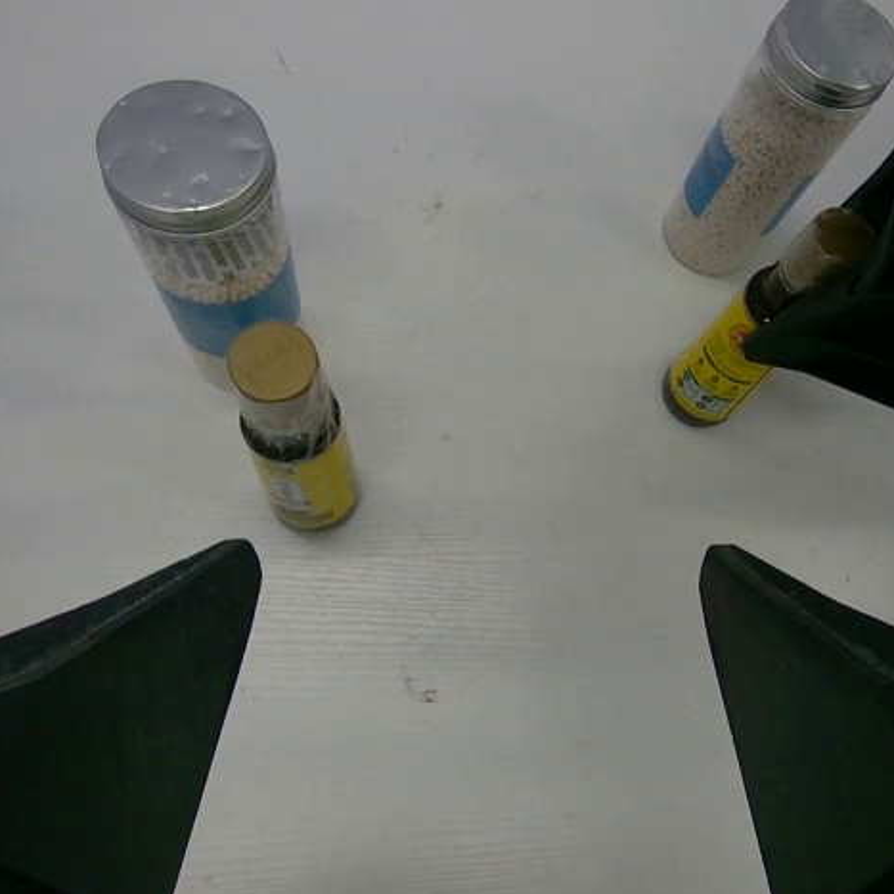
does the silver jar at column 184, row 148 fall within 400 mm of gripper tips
Yes.
